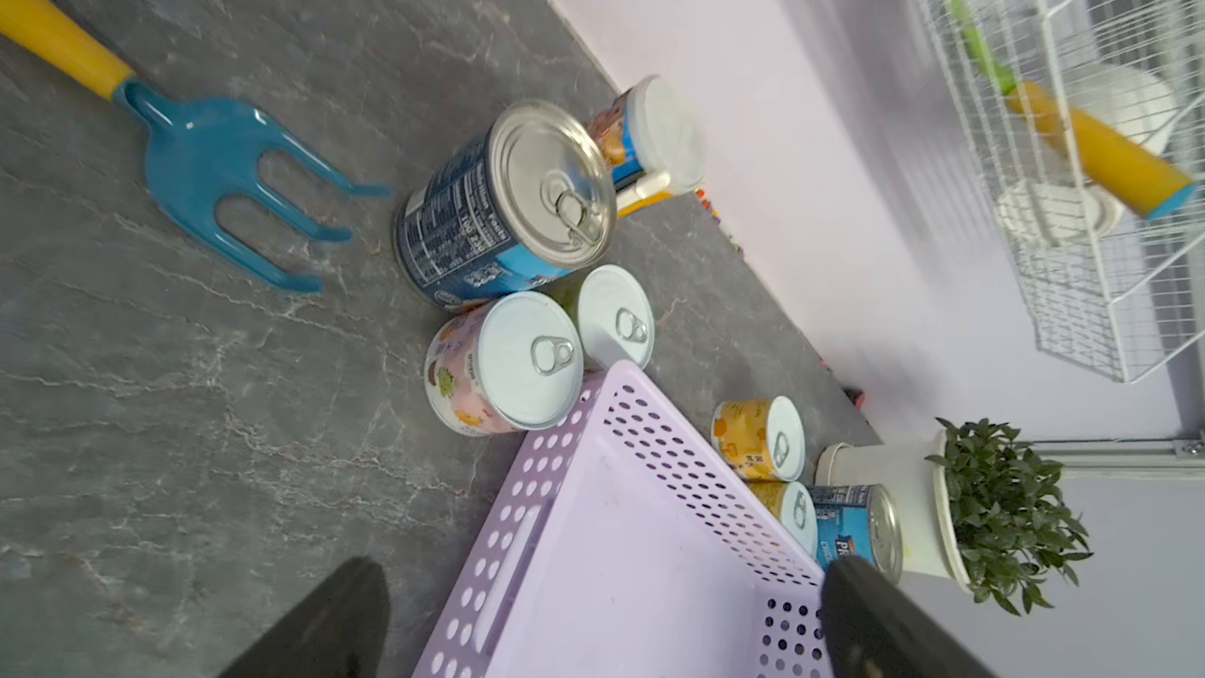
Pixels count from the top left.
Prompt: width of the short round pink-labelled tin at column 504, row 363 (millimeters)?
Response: The short round pink-labelled tin at column 504, row 363: about 68 mm.

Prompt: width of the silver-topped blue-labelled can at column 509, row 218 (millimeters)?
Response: The silver-topped blue-labelled can at column 509, row 218: about 77 mm.

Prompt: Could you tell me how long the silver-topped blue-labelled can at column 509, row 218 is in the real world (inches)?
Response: It's about 5.1 in long.

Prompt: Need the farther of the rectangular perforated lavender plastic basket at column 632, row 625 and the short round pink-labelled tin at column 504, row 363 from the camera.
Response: The rectangular perforated lavender plastic basket is more distant.

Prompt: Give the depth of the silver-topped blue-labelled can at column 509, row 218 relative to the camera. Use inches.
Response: 9.4 in from the camera.

